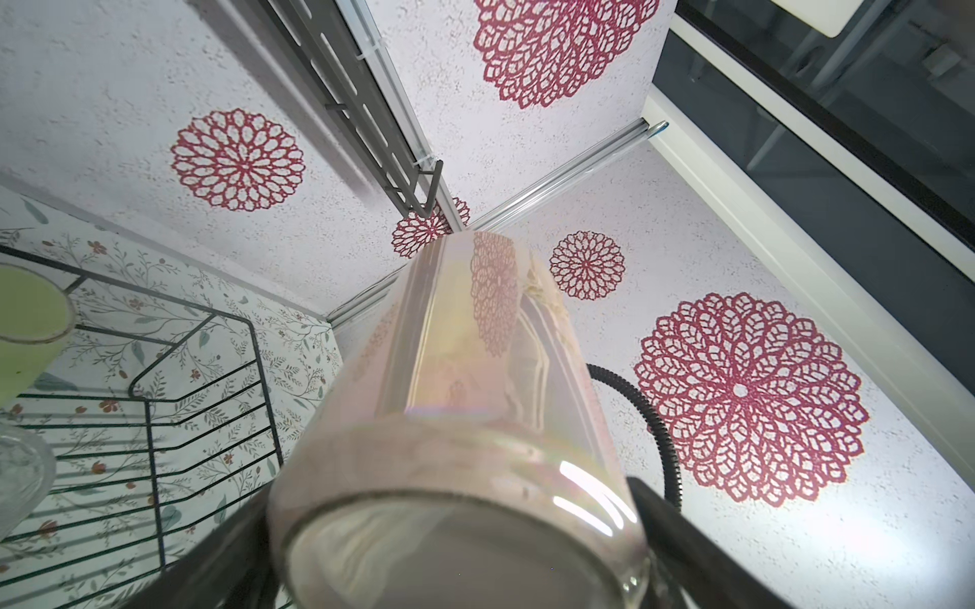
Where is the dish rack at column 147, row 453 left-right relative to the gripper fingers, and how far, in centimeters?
Left by 32.4 centimeters.
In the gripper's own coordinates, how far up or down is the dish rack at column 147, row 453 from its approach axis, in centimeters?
Down by 20.0 centimeters.
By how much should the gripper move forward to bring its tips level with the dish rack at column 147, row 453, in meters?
Approx. 0.183 meters.
